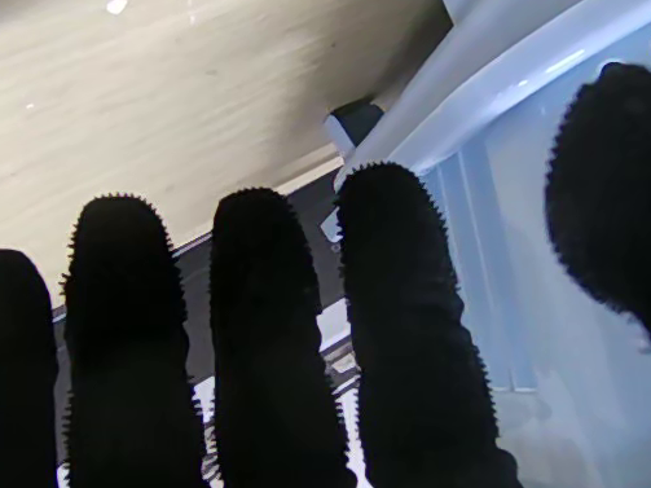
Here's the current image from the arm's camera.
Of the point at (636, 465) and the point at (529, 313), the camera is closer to the point at (636, 465).
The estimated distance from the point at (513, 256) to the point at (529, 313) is 20 mm.
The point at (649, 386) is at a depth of 206 mm.
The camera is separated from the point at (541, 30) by 211 mm.
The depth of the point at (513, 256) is 245 mm.
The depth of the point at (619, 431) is 211 mm.
